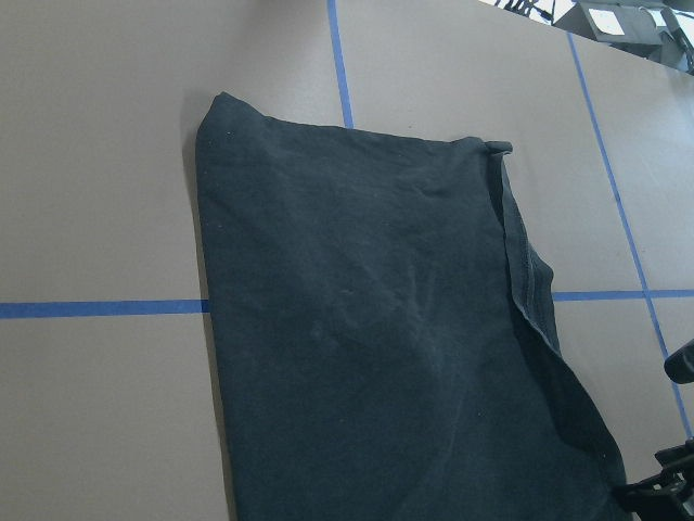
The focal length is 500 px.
Q: When you look at this picture and think about how far things are from the camera, which would you say is nearer, the point at (385,318) or the point at (603,296)?
A: the point at (385,318)
Q: Judging from the image, how far is the point at (688,406) from the point at (384,72)? In mm, please.
A: ~528 mm
Q: what is distance between the point at (4,337) and the point at (320,364)
In mm, please.
A: ~207 mm
Q: What's the straight distance from the point at (651,169) over to the point at (603,296)? In mm, please.
A: ~268 mm
